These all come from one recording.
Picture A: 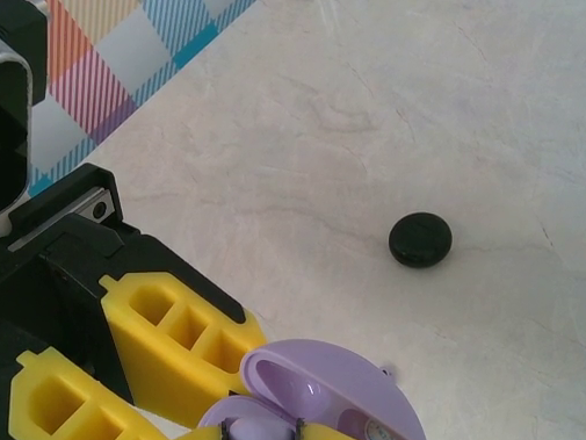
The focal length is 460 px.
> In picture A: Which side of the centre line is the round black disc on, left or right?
right
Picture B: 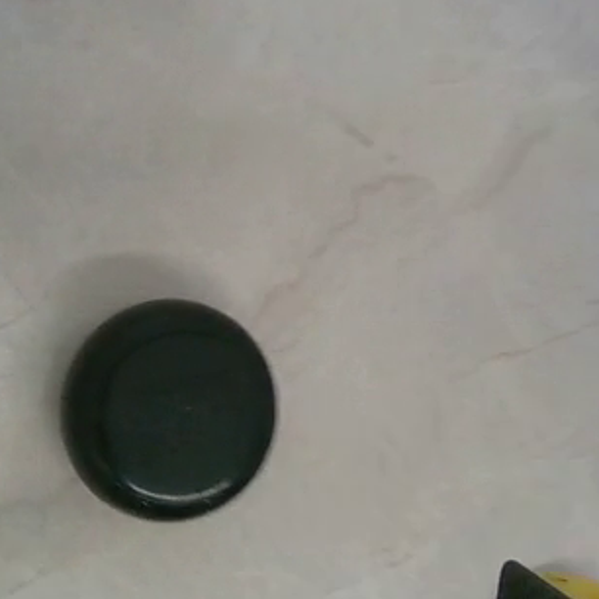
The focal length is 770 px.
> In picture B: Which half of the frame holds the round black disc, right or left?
left
